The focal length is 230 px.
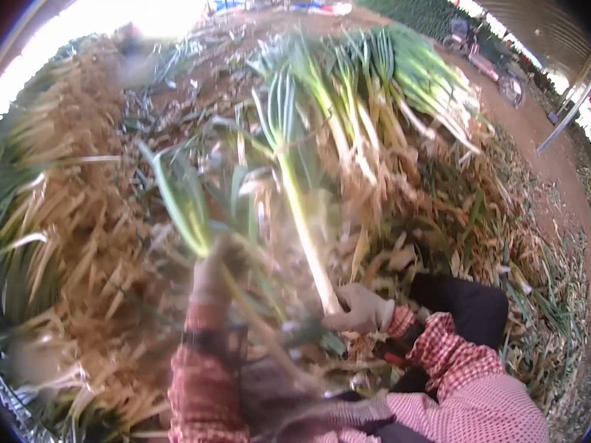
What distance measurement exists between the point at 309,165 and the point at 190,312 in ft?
1.46

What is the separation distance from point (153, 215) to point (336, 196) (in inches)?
32.16

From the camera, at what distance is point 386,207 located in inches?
20.78

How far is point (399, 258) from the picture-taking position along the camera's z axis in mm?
702

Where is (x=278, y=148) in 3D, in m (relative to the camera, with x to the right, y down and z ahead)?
(-0.038, -0.158, 0.473)

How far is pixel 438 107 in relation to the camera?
77.3 centimetres

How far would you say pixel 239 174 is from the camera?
24.26 inches

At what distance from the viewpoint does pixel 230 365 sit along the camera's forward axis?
26.6cm

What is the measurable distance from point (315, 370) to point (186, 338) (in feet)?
1.50

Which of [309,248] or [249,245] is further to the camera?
[249,245]

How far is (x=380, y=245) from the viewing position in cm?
78.5

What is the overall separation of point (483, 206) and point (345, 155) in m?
0.74

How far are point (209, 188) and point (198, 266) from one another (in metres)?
0.62

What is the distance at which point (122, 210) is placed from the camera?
0.82 metres

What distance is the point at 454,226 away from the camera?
773 mm

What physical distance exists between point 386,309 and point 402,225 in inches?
23.48

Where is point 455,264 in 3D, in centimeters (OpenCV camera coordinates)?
(58.9, 14.9, 67.7)

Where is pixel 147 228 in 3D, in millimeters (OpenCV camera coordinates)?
(-647, 19, 838)

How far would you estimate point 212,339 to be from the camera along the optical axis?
0.28 meters
